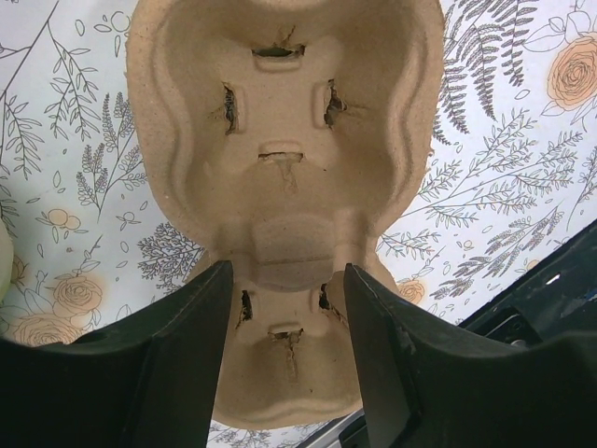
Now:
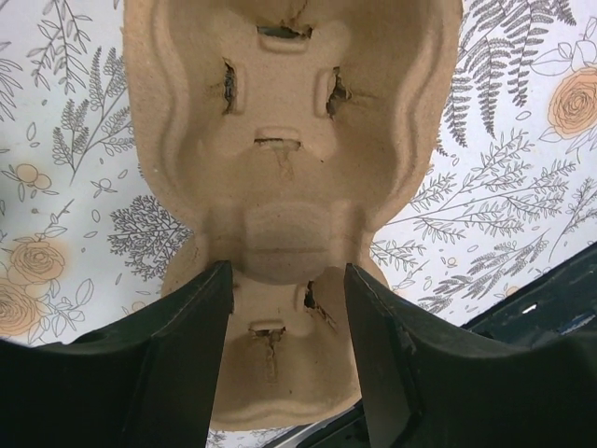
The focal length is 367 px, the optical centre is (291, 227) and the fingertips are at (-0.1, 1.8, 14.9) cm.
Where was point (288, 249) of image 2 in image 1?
[296, 259]
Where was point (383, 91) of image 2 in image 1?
[375, 102]
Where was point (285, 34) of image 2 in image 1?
[280, 52]
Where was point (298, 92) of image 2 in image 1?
[296, 107]
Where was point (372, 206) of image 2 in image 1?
[374, 212]
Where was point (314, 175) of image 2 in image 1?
[317, 185]
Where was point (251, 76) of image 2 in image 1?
[250, 96]
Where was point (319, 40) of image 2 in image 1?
[312, 56]
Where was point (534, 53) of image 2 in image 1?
[526, 32]
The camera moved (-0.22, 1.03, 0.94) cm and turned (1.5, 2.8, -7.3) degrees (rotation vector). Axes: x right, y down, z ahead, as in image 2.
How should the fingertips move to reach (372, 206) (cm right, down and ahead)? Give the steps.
In image 1: (374, 212)
Lens distortion: small
Without the rotation = (374, 212) rotated by (-1.5, -2.8, 7.3) degrees = (356, 231)
Parallax in y = 231 - 206 = 25 px
Pixels from centre = 231 - 227 = 4 px
Depth = (focal length × move down - pixels from centre × move ahead) / parallax = (367 × 1.03 - 4 × 0.94) / 25 = (378.01 - 3.76) / 25 = 374.25 / 25 = 15.0 cm
Right of the camera = (x - centre x) × depth / focal length = (372 - 291) × 15.0 / 367 = 3.3 cm
Down from the camera = (y - centre y) × depth / focal length = (206 - 227) × 15.0 / 367 = -0.9 cm
From the fingertips = (right, down, depth) - fingertips = (3.3, -0.9, 15.0) - (-0.1, 1.8, 14.9) = (3.4, -2.7, 0.1) cm
Between the fingers? no
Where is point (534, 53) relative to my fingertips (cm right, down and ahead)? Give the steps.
In image 1: (526, 32)
Lens distortion: small
Without the rotation = (526, 32) rotated by (-1.5, -2.8, 7.3) degrees = (520, 79)
Parallax in y = 79 - 53 = 26 px
Pixels from centre = 79 - 227 = -148 px
Depth = (focal length × move down - pixels from centre × move ahead) / parallax = (367 × 1.03 - (-148) × 0.94) / 26 = (378.01 - (-139.12)) / 26 = 517.13 / 26 = 19.9 cm
Right of the camera ≈ 13.4 cm
Down from the camera ≈ -9.6 cm
From the fingertips = (right, down, depth) - fingertips = (13.4, -9.6, 19.9) - (-0.1, 1.8, 14.9) = (13.5, -11.4, 5.0) cm
Between the fingers? no
